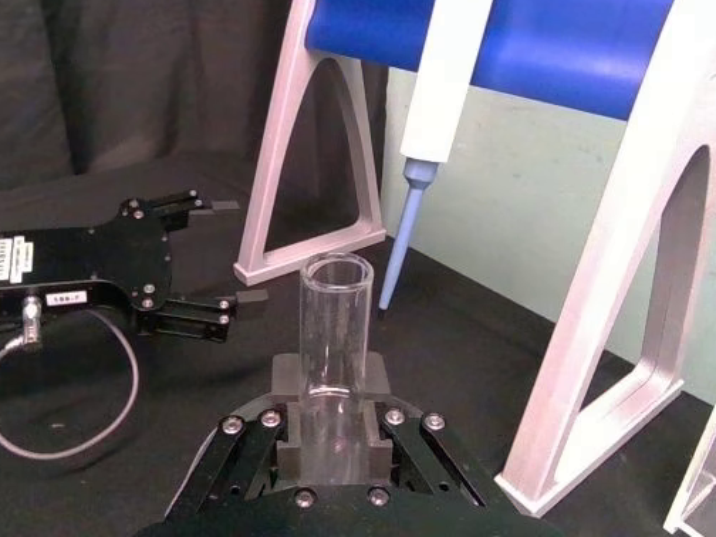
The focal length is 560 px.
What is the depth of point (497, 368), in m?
0.412
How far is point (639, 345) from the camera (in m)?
0.701
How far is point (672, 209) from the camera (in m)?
0.297
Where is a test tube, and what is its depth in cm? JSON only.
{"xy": [350, 308], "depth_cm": 13.5}
